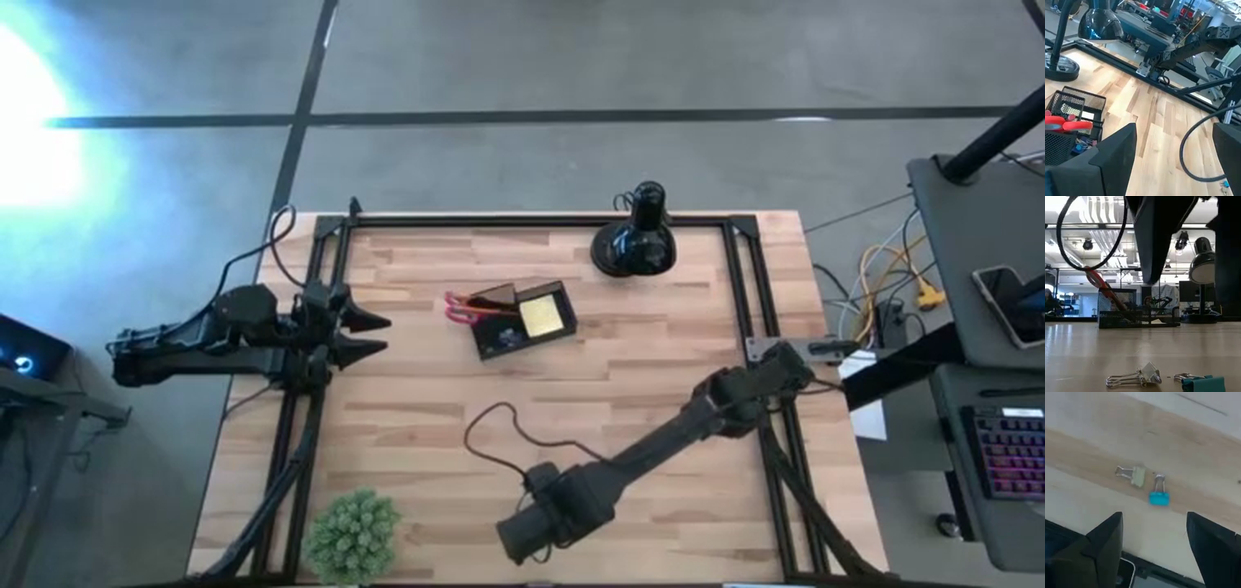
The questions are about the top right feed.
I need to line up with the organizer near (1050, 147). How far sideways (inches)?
Left: 6.9 in.
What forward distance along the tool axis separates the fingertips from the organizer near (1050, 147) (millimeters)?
~125 mm.
